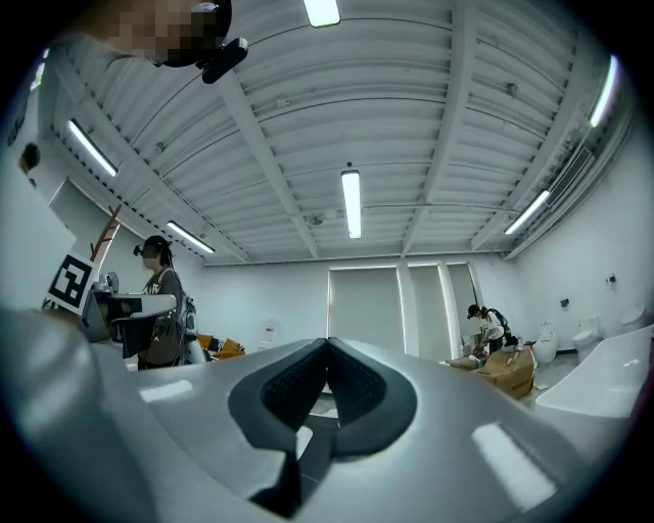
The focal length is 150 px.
- Not the pixel distance, the real one: how far is the spot at (278, 312) from the spot at (239, 176) in metres?
- Approx. 2.73 m.
- Not the pixel distance, the real one: how far is the spot at (321, 137) from the spot at (384, 237) in metres?
- Approx. 2.16 m.
- Not the pixel distance, the real one: how far is the spot at (428, 310) from the spot at (414, 353) in metres?
- Approx. 0.94 m.
- Is it the case that the spot at (428, 310) lies farther from the camera than the spot at (264, 280)? Write 1 for yes and 0 for no.
- 0
- Order the spot at (321, 137) and the spot at (384, 237) by distance to the camera: which is closest?
- The spot at (321, 137).
- Given the spot at (278, 312) and the spot at (239, 176), return the one closer to the camera.
- The spot at (239, 176).
